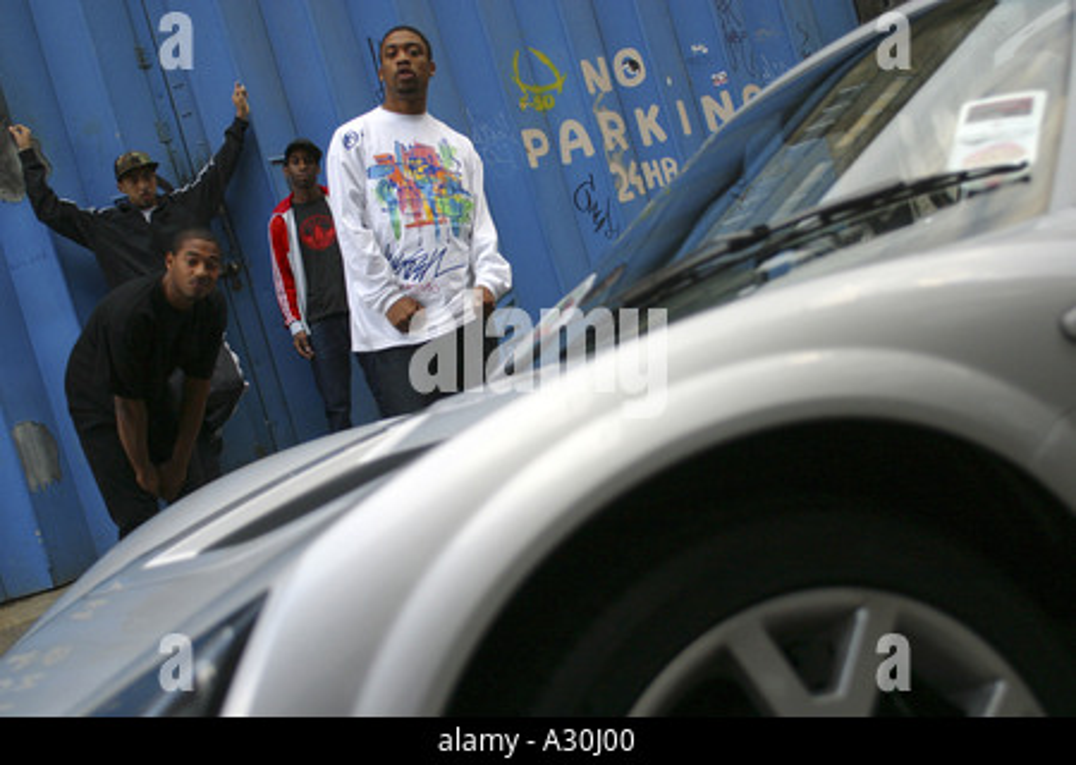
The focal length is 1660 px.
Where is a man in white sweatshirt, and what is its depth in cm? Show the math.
Location: (412, 237)
Edge pixels: (398, 27), (426, 405)
Apparent size = sqrt((426 - 398)**2 + (405 - 27)**2) = 379 px
Real size ~ 105.0 cm
Distance = focal length * real size / apparent size = 1660 * 105.0 / 379 = 459.9 cm
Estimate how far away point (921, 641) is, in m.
2.67
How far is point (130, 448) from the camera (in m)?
4.56
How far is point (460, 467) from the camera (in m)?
2.58
